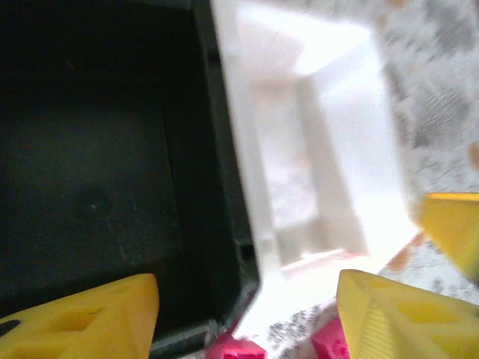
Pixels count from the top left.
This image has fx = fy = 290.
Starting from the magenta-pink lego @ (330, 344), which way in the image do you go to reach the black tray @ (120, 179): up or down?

up

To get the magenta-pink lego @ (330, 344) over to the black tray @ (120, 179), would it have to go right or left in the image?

left

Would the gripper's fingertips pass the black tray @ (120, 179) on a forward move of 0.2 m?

yes

